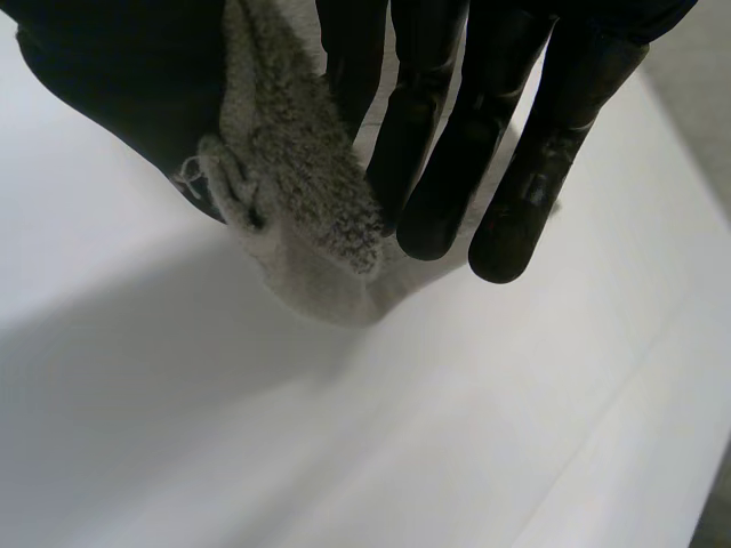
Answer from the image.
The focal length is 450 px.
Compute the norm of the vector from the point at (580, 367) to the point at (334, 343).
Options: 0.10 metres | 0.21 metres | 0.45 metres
0.21 metres
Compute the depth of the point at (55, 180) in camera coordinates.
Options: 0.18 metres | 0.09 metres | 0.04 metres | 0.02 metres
0.18 metres
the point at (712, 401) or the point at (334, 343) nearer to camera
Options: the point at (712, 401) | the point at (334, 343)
the point at (334, 343)
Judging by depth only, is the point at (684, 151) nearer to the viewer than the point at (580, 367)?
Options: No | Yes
No
